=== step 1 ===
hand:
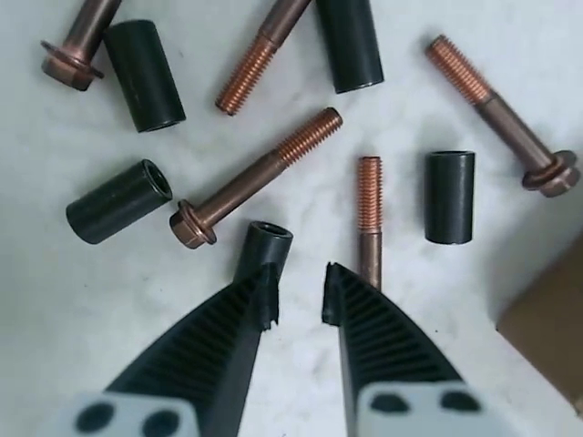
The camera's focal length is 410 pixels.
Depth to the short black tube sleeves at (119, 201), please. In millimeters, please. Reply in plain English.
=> It's about 144 millimeters away.
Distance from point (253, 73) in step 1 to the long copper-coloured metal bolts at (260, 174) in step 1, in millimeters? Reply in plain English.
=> It's about 35 millimeters.
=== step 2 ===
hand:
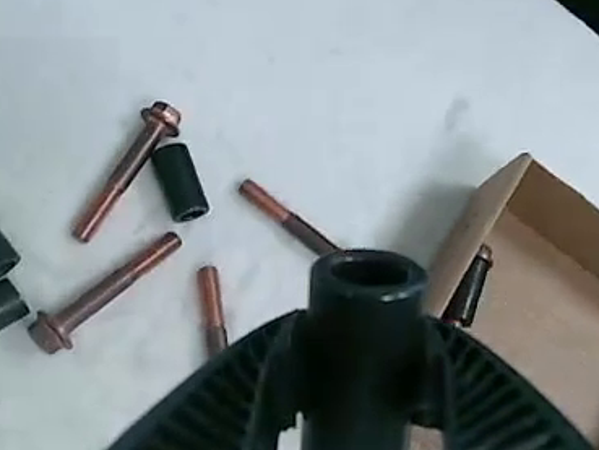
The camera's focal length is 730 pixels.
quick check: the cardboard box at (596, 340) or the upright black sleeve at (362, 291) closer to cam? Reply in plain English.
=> the upright black sleeve
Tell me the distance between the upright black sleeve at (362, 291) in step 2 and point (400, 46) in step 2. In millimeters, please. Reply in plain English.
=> Around 320 millimeters, point to point.
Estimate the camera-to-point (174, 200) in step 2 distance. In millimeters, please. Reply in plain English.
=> It's 343 millimeters away.
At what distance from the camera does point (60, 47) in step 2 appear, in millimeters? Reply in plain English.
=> It's roughly 364 millimeters from the lens.
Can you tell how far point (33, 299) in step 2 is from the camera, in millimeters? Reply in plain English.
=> That's 330 millimeters.
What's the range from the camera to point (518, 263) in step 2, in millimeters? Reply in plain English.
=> 389 millimeters.
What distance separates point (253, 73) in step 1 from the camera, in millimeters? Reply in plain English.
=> Roughly 144 millimeters.
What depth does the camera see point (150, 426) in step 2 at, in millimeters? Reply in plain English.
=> Depth: 103 millimeters.
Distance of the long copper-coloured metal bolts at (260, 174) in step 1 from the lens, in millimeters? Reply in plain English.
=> It's about 150 millimeters away.
